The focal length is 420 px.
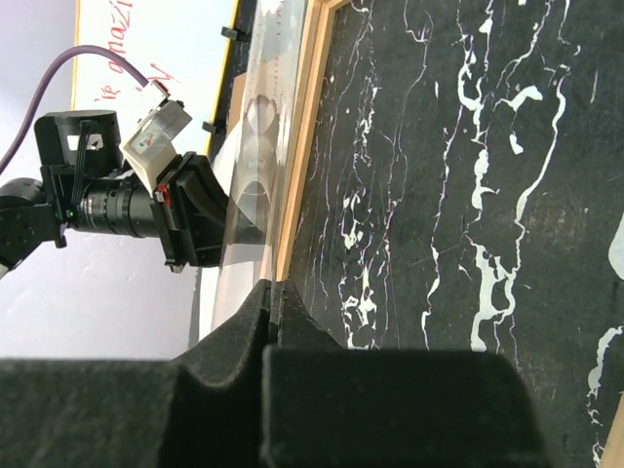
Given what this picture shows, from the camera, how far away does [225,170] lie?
681mm

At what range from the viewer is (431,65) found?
0.813 feet

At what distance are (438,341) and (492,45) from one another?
0.15 m

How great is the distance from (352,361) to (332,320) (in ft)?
0.96

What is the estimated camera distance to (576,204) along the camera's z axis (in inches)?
6.43

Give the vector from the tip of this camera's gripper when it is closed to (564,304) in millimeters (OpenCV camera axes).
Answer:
(110, 8, 15)

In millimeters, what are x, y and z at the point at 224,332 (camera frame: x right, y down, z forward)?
(-19, 22, 92)

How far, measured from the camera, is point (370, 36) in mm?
315

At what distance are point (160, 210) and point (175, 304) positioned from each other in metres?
0.56

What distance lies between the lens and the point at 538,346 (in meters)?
0.17

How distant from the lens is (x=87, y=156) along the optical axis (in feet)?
1.23

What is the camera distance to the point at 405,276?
0.25 metres

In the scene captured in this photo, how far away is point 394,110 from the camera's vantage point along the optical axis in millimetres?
278

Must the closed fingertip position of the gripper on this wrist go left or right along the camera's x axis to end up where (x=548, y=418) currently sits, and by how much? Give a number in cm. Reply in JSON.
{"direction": "right", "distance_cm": 10.4}

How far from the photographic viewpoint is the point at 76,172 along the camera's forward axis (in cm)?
36.4

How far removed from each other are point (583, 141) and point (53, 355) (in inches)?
36.27

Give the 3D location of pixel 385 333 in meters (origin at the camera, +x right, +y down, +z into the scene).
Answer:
(0.045, 0.062, 0.261)

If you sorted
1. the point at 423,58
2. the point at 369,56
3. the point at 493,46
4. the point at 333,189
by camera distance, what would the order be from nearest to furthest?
the point at 493,46 < the point at 423,58 < the point at 369,56 < the point at 333,189

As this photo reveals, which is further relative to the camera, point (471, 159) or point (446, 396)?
point (471, 159)

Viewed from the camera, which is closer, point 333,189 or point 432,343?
point 432,343

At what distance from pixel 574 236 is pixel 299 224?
0.26m

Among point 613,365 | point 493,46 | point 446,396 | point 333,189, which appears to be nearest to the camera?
point 446,396

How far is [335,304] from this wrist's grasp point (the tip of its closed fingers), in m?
0.18

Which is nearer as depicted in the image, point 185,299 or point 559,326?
point 559,326

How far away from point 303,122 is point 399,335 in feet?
0.70

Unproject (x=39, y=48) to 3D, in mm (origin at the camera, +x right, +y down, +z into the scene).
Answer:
(-485, -330, 729)

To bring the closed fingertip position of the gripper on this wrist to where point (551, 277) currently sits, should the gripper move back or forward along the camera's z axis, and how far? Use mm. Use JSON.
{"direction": "forward", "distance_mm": 20}
